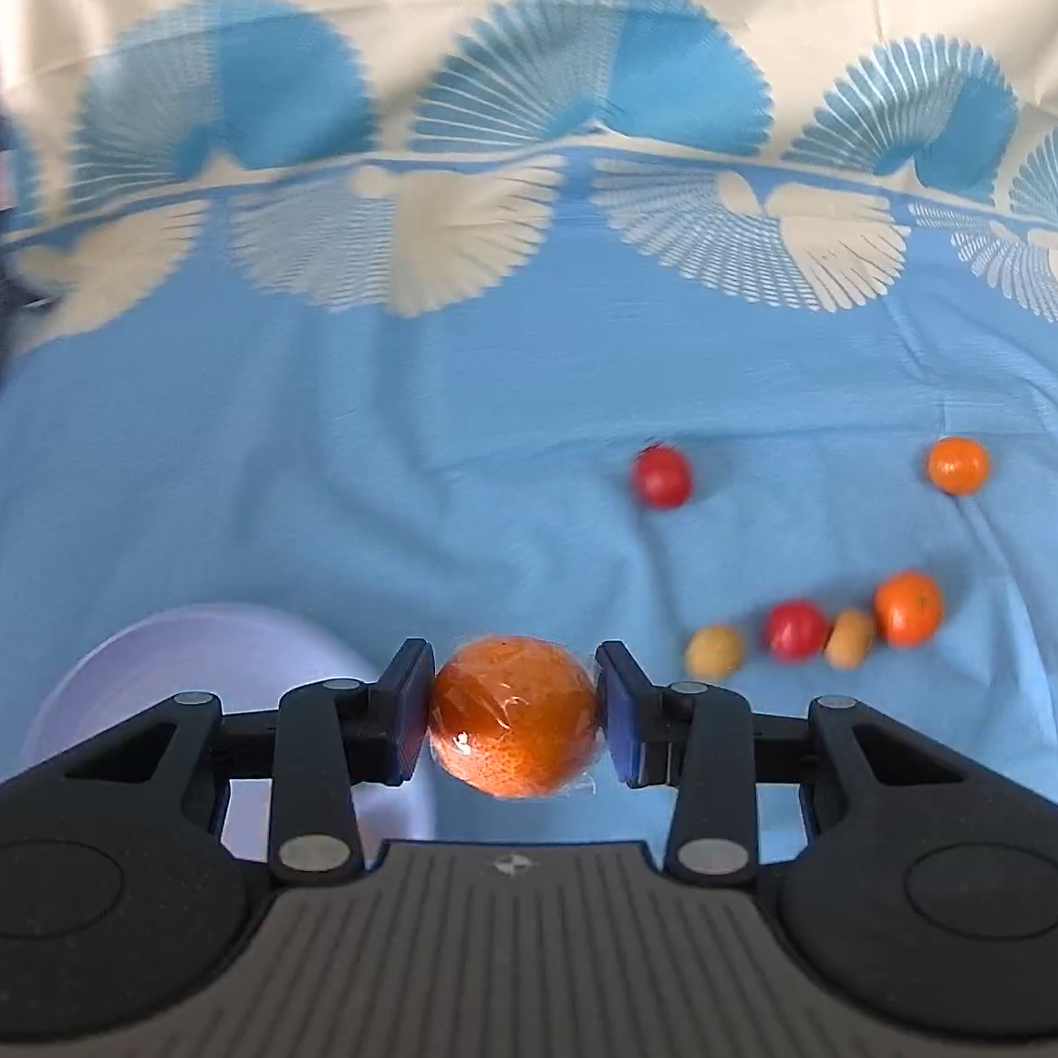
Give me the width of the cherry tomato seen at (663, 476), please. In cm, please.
3.1

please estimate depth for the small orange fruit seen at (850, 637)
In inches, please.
11.3

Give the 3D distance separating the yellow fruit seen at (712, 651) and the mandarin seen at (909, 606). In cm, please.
10.4

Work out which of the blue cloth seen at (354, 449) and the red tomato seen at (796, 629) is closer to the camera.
red tomato

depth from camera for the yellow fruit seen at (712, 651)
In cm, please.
28.9

